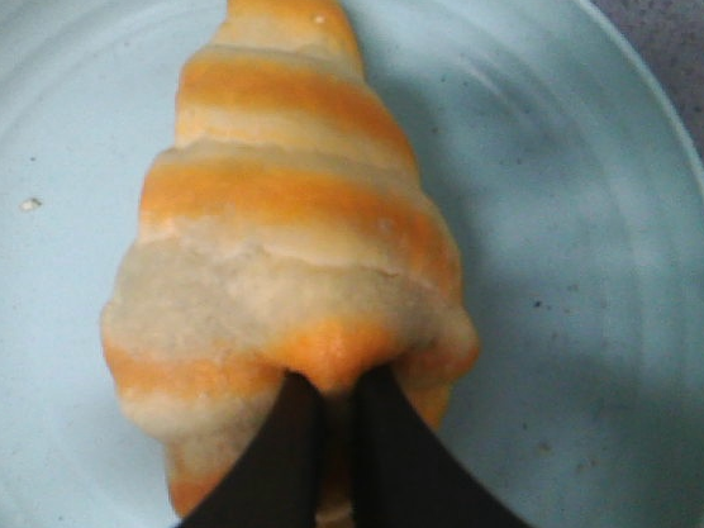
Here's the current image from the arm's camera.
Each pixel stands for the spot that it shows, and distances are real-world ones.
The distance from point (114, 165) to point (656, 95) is 5.3 in.
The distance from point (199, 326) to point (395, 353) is 1.4 in.
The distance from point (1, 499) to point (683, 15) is 8.5 in.
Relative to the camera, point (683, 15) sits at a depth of 6.8 in.
